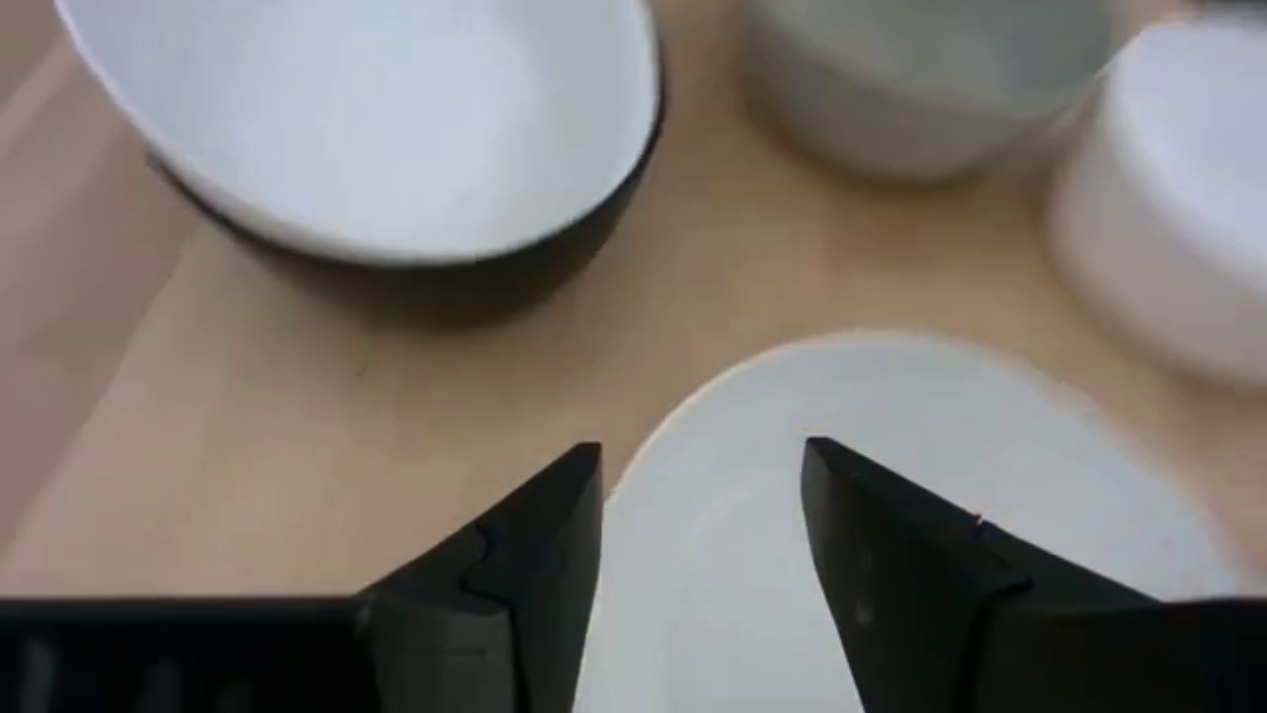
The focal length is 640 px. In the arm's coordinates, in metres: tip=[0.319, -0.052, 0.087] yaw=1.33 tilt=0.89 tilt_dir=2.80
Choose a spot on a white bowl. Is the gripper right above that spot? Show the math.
White bowl: at (895, 100)
Where the gripper would land: (651, 557)
Offset right in the image ~ 0.088 m
Offset up in the image ~ 0.158 m
Image right, in the arm's axes = (cos(yaw), sin(yaw)) = (cos(1.33), sin(1.33)) = (0.238, 0.971)
Image up, in the arm's axes = (-sin(yaw), cos(yaw)) = (-0.971, 0.238)
Move = offset right * image right + offset up * image up = 0.088 * (0.238, 0.971) + 0.158 * (-0.971, 0.238) = (-0.132, 0.123) m
New position = tip + move = (0.319, -0.052) + (-0.132, 0.123) = (0.187, 0.071) m
Length of the move = sqrt((-0.132)**2 + 0.123**2) = 0.180 m
Lined up (within 0.02 m)? 0.180 >= 0.02, so no
